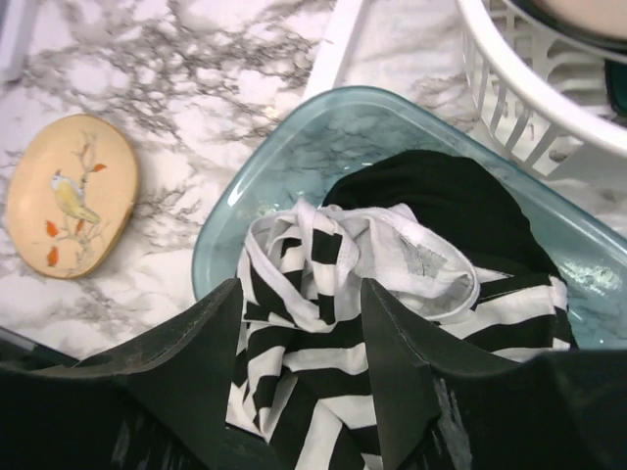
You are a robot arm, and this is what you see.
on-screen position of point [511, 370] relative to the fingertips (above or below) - Below
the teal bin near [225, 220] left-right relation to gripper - Left
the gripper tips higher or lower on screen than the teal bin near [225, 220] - Lower
